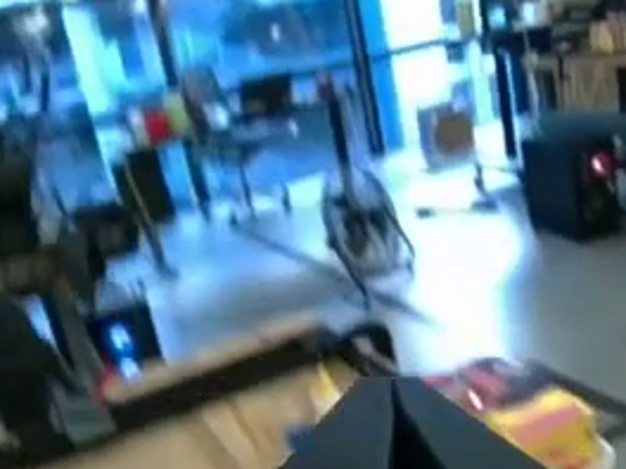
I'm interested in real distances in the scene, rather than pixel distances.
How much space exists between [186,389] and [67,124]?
3.68m

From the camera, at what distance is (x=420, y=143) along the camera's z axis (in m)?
5.05

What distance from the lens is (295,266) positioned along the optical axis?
3.96m

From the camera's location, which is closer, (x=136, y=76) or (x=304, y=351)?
(x=304, y=351)

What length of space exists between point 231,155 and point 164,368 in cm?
376.2

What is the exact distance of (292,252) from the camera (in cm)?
425.6

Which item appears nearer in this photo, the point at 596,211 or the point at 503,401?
the point at 503,401

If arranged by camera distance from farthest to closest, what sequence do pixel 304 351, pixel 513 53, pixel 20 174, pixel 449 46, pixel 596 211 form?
pixel 449 46, pixel 513 53, pixel 596 211, pixel 304 351, pixel 20 174

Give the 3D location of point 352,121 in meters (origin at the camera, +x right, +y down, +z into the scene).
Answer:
(0.247, -0.695, 4.888)

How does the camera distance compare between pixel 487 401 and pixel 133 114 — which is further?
pixel 133 114

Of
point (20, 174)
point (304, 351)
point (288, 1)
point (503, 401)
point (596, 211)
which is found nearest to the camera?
point (503, 401)

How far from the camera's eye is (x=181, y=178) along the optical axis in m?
4.65

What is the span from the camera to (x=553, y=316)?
2896 mm

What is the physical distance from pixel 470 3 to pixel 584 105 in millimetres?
1296

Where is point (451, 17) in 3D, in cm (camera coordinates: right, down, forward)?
(88.2, -136.8, 498.8)

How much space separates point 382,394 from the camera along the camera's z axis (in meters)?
0.10

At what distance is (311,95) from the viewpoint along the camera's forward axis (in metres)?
4.80

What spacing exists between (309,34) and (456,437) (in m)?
4.81

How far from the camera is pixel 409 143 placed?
5.01m

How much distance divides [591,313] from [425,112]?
244.6 cm

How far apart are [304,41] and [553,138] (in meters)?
1.77

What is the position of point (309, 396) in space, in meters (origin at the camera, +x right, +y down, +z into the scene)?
(-0.004, 0.186, 0.876)

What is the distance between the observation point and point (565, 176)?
3.55 meters
